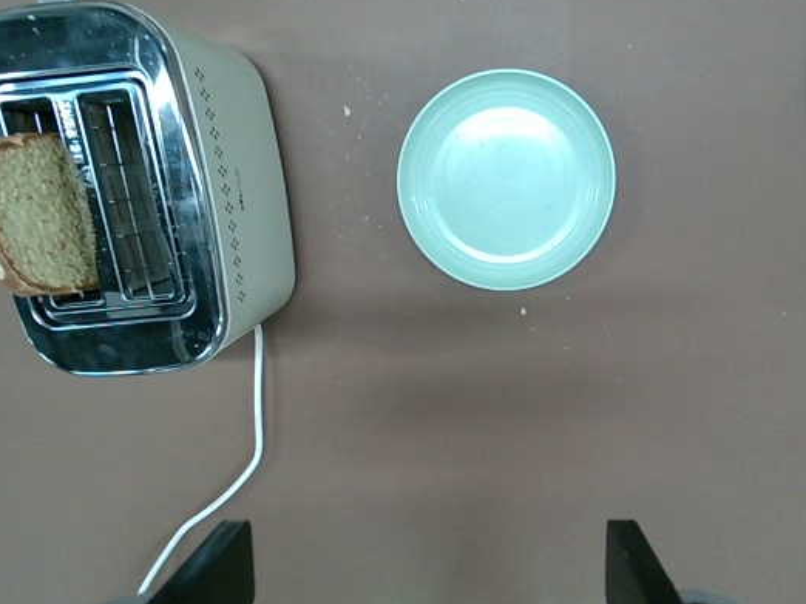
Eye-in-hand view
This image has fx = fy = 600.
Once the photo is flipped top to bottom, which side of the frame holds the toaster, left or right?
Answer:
left
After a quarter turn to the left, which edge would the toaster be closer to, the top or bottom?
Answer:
bottom
